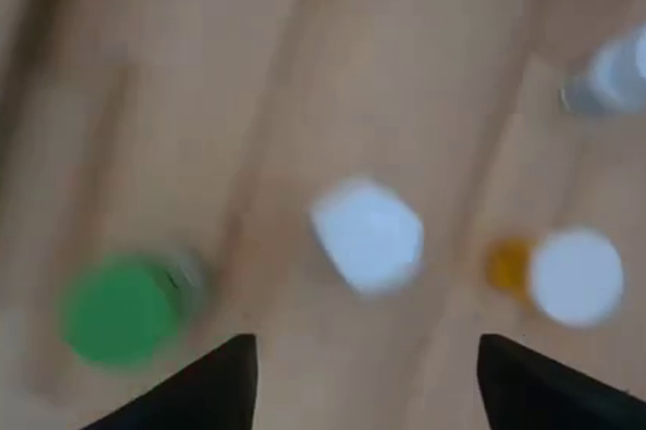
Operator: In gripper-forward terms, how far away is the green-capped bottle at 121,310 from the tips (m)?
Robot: 0.086 m ahead.
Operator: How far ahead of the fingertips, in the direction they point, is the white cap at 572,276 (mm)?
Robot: Around 134 mm to go.
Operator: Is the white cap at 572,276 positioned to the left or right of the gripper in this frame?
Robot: The answer is right.
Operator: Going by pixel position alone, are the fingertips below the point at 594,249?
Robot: Yes.
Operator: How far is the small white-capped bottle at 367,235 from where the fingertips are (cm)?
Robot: I'd put it at 11.2 cm.
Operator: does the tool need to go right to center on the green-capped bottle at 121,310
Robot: no
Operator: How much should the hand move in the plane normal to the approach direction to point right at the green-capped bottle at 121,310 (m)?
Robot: Move 0.094 m left and 0.027 m down.
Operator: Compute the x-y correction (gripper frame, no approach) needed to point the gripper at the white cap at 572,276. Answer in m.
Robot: Shift 0.109 m right and 0.030 m down.
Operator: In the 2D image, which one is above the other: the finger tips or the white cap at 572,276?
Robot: The white cap at 572,276 appears above the finger tips in the 2D image.
